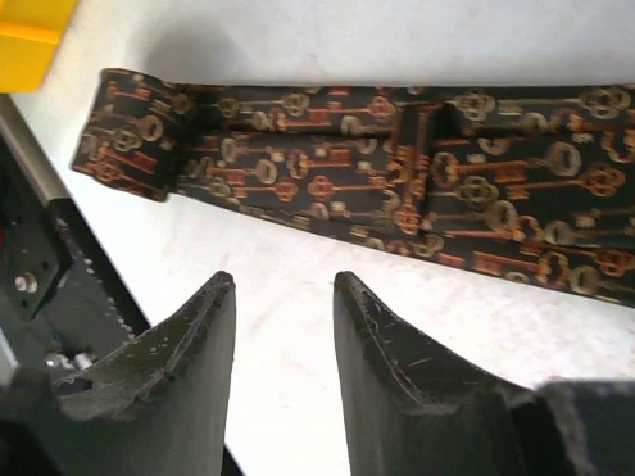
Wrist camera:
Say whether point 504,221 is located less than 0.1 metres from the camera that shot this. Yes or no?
No

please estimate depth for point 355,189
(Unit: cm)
21.6

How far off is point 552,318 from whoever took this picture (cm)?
19.4

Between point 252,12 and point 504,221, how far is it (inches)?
5.7

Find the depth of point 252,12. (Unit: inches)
9.6

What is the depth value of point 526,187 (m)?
0.183

